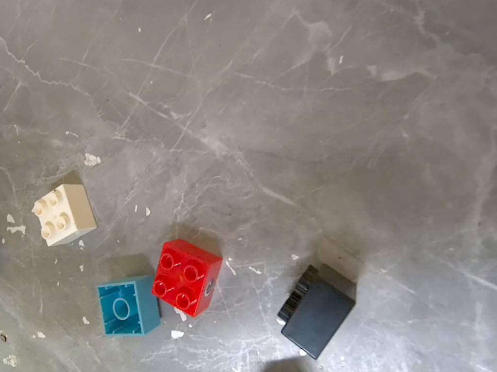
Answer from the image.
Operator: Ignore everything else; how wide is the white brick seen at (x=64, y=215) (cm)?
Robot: 3.8 cm
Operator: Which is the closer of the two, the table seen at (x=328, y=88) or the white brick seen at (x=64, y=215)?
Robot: The table
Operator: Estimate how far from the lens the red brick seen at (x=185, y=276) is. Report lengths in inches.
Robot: 7.3 in
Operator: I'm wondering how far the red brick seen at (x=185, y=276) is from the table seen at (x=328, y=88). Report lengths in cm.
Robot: 12.0 cm
